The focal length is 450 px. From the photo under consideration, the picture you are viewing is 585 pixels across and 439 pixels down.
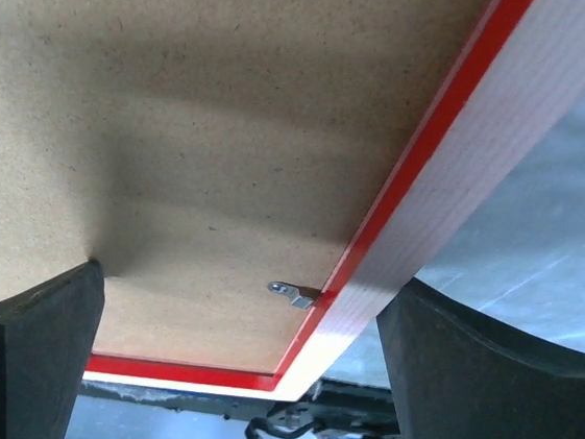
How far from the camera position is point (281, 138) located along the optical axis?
9.9cm

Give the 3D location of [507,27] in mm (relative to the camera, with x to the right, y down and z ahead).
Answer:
(34, -30, 74)

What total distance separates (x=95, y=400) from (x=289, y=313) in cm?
25.2

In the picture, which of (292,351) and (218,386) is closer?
(292,351)

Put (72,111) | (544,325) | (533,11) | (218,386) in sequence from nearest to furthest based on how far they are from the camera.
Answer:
(533,11), (72,111), (544,325), (218,386)

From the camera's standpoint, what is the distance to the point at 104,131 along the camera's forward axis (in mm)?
97

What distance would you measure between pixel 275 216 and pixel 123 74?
0.053m

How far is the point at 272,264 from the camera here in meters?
0.141

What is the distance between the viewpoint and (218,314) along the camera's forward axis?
6.76 inches

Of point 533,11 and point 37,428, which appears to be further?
point 37,428

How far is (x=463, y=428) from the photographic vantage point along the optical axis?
8.5 centimetres

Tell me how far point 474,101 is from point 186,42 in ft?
0.174

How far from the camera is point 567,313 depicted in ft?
0.596

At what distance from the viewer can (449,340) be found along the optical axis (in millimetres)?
91

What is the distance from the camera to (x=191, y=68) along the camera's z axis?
84mm

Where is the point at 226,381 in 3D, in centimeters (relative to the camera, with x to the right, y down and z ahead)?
(-3.2, 7.9, 21.9)

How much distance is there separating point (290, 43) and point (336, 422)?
286mm

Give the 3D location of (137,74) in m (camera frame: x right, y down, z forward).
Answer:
(-0.030, -0.028, 0.085)

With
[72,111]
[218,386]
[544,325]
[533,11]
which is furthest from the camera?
[218,386]

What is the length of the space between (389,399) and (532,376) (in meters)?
0.248

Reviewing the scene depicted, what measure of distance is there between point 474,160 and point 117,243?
3.91 inches

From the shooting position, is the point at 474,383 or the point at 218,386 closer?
the point at 474,383

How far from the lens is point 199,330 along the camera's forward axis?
0.601ft
